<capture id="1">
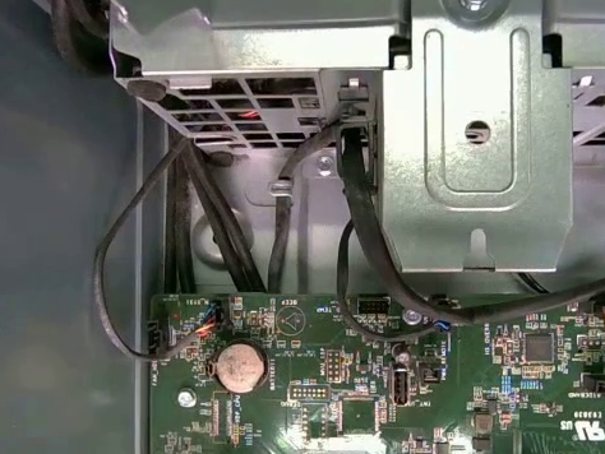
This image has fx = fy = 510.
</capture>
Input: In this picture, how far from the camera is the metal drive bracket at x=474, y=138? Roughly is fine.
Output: 13 cm
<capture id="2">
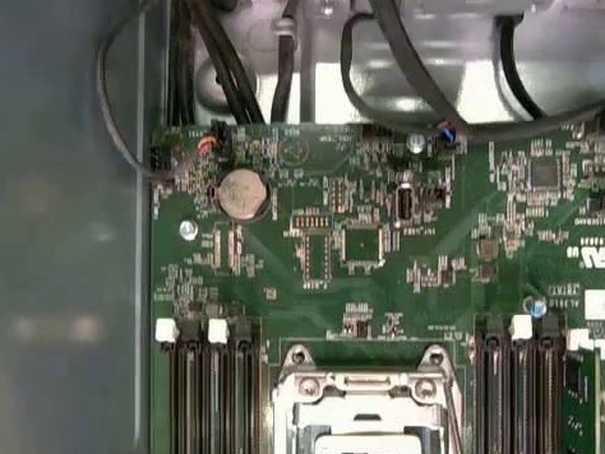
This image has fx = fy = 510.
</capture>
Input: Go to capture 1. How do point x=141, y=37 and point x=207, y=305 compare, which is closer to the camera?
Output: Point x=141, y=37
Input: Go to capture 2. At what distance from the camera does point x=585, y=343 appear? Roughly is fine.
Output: 17 cm
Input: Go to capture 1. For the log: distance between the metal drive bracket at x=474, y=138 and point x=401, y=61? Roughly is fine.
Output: 3 cm
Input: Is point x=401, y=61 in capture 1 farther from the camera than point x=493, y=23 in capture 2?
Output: No
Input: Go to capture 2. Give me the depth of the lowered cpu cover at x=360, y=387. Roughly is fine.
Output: 20 cm
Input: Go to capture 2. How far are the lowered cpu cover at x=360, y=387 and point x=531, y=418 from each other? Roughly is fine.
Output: 7 cm
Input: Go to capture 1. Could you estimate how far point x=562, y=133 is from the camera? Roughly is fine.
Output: 13 cm
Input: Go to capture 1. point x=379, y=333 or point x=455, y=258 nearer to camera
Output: Point x=455, y=258
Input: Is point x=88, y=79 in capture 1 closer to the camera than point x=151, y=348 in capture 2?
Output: Yes
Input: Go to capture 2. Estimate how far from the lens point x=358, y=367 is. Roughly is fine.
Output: 20 cm
